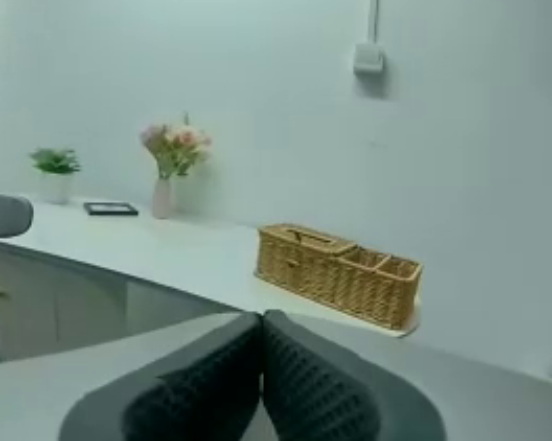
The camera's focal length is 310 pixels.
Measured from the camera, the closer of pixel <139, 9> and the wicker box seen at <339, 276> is the wicker box seen at <339, 276>.
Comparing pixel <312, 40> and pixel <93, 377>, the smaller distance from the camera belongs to pixel <93, 377>.
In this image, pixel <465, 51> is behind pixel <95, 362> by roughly 77.7 cm.
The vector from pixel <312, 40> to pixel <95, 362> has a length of 110.4 cm.
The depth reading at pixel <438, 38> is 86.6 cm.
